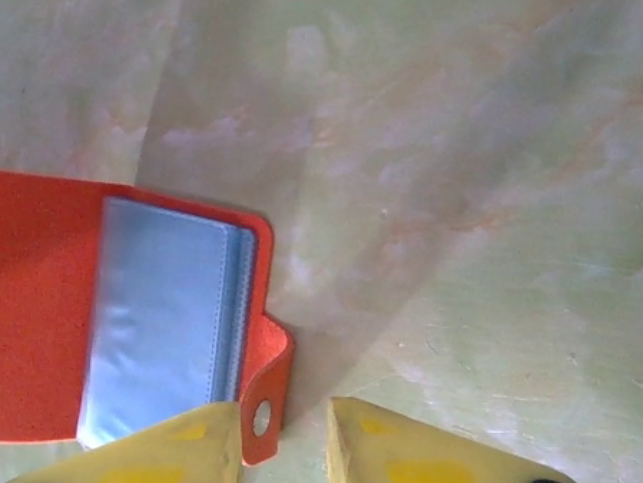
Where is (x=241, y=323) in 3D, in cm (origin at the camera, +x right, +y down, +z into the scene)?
(-2.6, 2.6, 17.7)

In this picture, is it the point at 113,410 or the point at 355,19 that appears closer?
the point at 355,19

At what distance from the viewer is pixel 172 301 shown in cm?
18.7

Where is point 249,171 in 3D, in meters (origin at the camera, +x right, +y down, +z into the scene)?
(-0.023, -0.023, 0.178)

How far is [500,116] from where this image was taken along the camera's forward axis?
0.137 meters

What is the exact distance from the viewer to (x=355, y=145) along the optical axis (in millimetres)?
158

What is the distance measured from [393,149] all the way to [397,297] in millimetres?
40

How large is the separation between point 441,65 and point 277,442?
120mm

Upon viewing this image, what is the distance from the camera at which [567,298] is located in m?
0.131

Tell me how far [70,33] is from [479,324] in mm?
202

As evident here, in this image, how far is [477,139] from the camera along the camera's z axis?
0.140m

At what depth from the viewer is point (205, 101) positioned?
0.615ft

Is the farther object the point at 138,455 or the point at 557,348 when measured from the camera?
the point at 557,348

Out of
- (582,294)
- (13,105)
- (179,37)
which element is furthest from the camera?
(13,105)

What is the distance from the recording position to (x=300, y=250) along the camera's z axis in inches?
6.67

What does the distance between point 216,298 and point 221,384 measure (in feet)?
0.091

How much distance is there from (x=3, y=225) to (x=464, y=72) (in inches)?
6.31

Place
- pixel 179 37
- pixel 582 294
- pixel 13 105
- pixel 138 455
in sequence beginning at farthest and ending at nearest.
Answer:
1. pixel 13 105
2. pixel 179 37
3. pixel 582 294
4. pixel 138 455

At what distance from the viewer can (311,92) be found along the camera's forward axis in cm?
16.5

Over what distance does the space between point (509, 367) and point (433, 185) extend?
48 mm

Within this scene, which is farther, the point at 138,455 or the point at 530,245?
the point at 530,245

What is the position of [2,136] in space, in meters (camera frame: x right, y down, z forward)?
(-0.159, -0.052, 0.261)

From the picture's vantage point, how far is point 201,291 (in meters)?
0.181
